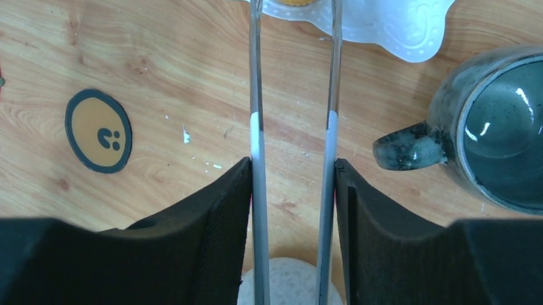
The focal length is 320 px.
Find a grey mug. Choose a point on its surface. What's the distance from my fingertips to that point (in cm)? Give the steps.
Where the fingertips would meet: at (295, 167), depth: about 14.9 cm
Grey mug: at (521, 131), depth: about 22.4 cm
Ahead = object depth - fingertip depth = 22.4 - 14.9 = 7.5 cm
Right of the fingertips: about 15.7 cm
Down from the fingertips: about -1.6 cm
Total distance = sqrt(ahead^2 + right^2 + down^2) = sqrt(7.5^2 + 15.7^2 + (-1.6)^2) = 17.5 cm
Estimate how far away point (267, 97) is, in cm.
27.8
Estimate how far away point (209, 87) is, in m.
0.292
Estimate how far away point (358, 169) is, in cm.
26.5
